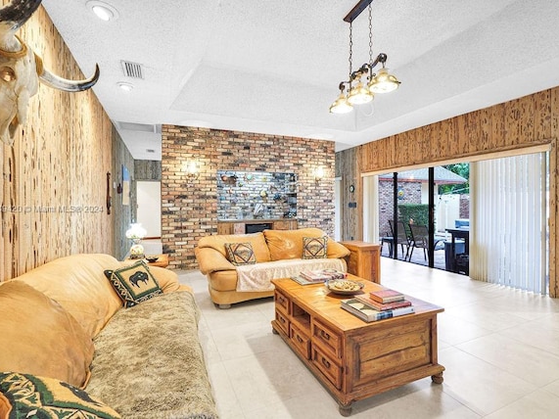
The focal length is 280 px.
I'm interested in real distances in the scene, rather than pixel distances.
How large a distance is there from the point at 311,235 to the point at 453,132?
2976 millimetres

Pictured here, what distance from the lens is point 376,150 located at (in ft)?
21.3

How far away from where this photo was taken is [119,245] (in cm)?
606

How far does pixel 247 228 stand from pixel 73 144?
3698 millimetres

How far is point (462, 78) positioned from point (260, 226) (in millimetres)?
4409

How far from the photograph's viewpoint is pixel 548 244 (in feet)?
12.1

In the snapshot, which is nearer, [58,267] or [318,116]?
[58,267]

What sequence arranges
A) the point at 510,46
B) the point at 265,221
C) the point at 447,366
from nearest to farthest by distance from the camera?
the point at 447,366
the point at 510,46
the point at 265,221

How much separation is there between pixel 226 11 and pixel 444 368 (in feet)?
12.4

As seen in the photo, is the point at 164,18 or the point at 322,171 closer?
the point at 164,18

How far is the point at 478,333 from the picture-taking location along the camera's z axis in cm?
264

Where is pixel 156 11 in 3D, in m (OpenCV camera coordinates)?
(-0.98, -1.58, 2.31)

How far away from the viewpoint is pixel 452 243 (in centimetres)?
517

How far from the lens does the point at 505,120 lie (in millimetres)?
3998

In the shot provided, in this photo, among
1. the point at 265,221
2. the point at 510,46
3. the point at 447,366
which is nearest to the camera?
the point at 447,366

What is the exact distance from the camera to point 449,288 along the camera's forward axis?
4094mm

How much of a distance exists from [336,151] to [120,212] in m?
5.55

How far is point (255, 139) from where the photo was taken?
6205 millimetres

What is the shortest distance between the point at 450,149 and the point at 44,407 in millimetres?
5567

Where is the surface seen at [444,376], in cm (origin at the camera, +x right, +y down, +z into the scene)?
(119, 120, 201)

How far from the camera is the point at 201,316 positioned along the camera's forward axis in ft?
10.5

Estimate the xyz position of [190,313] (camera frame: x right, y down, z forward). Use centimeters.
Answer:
(-67, 79, 218)

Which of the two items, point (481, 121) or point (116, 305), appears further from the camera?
point (481, 121)
